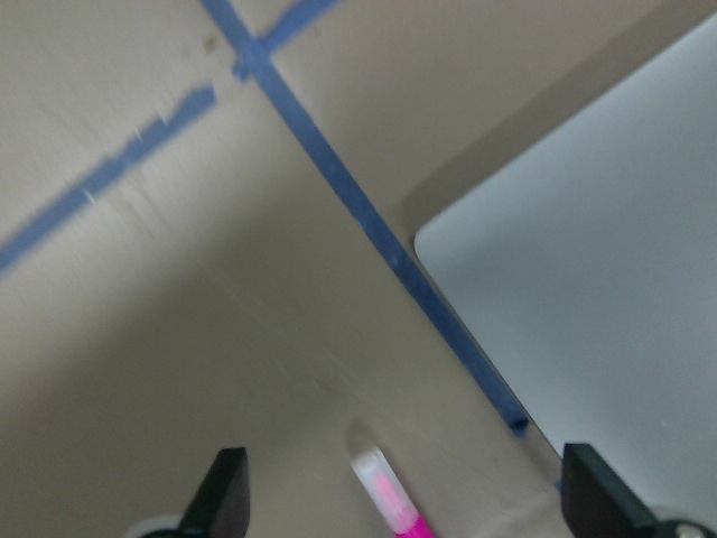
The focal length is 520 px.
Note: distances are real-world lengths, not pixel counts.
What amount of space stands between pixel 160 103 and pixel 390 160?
0.100 m

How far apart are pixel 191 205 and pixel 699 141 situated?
221mm

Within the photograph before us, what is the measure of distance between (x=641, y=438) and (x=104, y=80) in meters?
0.288

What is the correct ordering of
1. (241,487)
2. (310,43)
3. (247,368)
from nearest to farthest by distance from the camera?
(241,487), (310,43), (247,368)

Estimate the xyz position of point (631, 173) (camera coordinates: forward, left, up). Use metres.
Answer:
(0.223, -0.116, 0.042)

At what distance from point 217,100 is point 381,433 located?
16.7cm

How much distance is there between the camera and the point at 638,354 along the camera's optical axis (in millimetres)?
236

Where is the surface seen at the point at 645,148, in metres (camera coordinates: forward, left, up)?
(0.221, -0.121, 0.052)

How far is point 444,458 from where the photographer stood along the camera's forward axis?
0.249 meters

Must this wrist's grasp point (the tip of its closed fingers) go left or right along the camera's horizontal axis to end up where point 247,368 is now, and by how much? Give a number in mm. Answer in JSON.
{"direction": "left", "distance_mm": 65}

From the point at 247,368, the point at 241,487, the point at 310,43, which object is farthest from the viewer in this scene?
the point at 247,368

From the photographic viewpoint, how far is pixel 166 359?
0.237 m

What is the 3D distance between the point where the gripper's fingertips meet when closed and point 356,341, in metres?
0.083

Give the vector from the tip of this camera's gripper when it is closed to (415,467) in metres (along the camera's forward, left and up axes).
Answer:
(0.089, -0.013, -0.037)

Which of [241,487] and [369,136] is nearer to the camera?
[241,487]

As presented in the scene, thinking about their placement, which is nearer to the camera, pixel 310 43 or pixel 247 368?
pixel 310 43

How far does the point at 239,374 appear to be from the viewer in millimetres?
239

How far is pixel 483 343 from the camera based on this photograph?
0.768ft

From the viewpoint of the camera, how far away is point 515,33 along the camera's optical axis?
0.219 m

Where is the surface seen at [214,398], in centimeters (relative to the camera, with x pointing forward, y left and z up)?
(24.1, 6.8, -5.9)

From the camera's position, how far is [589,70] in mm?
223

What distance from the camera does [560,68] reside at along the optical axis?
0.222 metres

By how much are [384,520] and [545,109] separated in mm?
205

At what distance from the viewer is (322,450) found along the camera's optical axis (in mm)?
246

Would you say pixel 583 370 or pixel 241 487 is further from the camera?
pixel 583 370

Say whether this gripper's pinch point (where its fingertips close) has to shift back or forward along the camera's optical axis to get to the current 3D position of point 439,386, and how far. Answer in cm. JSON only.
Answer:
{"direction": "forward", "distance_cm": 8.3}

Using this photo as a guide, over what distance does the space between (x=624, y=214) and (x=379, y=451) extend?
15.4cm
